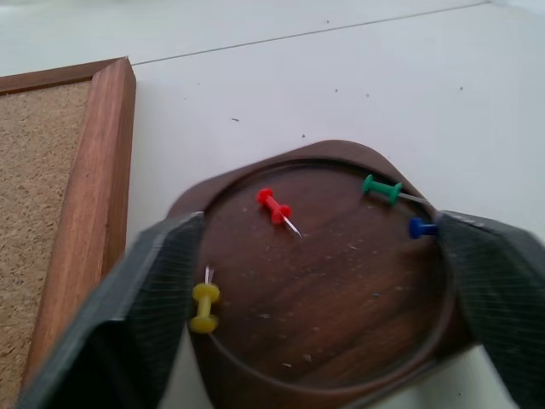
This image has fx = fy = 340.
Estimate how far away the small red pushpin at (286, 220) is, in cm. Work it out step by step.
True size ≈ 2.4 cm
Opposite edges: (258, 192), (302, 236)
Size in the image = √((302 - 258)² + (236 - 192)²) = 62 px
Distance from the camera = focal length · true size / size in the image = 340 · 2.4 / 62 = 13.2 cm
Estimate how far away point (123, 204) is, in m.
0.137
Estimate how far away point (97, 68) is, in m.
0.195
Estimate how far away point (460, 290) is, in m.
0.086
